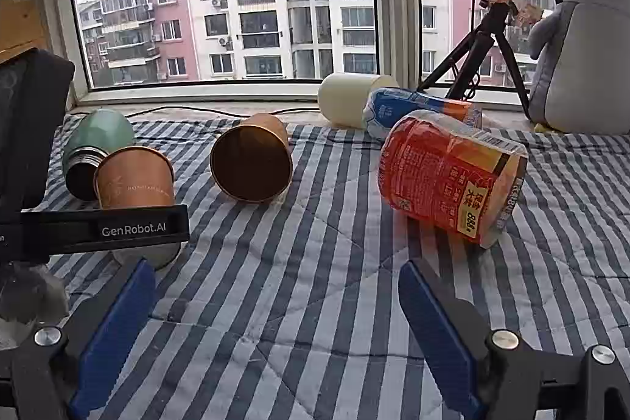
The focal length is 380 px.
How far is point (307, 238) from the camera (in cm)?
28.8
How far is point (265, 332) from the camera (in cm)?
21.2
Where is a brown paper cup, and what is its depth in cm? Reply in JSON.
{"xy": [251, 162], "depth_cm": 35.6}
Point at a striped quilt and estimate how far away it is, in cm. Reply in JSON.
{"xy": [274, 395], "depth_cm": 17.0}
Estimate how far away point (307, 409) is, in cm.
16.1
